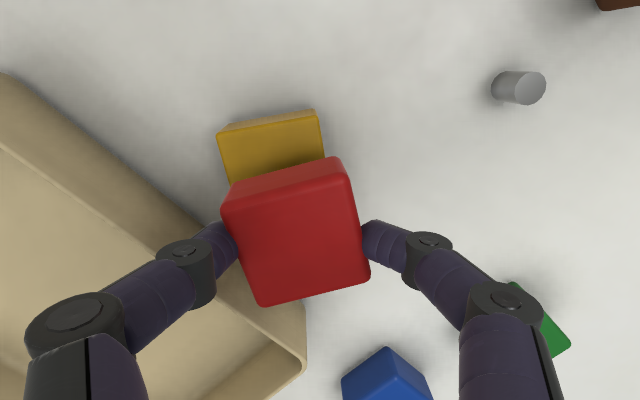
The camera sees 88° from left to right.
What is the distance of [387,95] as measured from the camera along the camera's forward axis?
0.181m

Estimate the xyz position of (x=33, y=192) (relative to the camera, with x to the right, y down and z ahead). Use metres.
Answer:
(-0.163, -0.004, 0.187)

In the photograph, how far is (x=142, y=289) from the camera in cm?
8.9

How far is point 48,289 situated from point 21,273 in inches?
0.70

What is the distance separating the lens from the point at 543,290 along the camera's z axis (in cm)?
24.0

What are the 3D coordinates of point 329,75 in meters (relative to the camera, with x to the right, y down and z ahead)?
(0.005, -0.066, 0.176)

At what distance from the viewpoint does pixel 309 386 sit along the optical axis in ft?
0.861

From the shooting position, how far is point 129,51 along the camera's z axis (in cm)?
16.6

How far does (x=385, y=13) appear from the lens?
0.166m

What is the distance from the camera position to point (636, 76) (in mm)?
186

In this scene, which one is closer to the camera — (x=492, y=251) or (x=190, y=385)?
(x=492, y=251)

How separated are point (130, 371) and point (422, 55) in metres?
0.181

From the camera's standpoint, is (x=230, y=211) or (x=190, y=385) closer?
(x=230, y=211)

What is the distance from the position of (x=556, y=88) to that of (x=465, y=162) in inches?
2.44

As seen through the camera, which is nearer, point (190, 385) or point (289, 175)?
point (289, 175)

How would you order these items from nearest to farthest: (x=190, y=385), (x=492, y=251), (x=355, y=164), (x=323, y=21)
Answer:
(x=323, y=21) < (x=355, y=164) < (x=492, y=251) < (x=190, y=385)

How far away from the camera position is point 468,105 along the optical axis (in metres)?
0.186

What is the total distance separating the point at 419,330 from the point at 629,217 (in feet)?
0.525

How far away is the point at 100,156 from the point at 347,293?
17.0cm

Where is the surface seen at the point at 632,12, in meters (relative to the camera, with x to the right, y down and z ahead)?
(0.164, -0.098, 0.173)

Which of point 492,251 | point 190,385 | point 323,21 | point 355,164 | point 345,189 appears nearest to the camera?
point 345,189

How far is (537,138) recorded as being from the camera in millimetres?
196

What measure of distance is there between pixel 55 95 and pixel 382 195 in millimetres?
187
